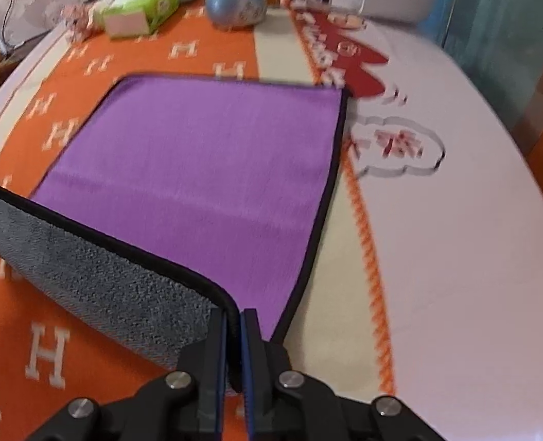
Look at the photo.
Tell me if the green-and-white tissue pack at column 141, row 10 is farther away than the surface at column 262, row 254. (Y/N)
Y
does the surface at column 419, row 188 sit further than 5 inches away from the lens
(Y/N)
Y
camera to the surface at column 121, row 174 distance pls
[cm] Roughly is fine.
28 centimeters
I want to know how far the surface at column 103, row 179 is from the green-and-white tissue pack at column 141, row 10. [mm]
358 millimeters
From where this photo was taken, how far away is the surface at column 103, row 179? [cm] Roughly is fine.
27 centimeters
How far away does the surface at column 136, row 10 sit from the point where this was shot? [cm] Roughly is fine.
42 centimeters
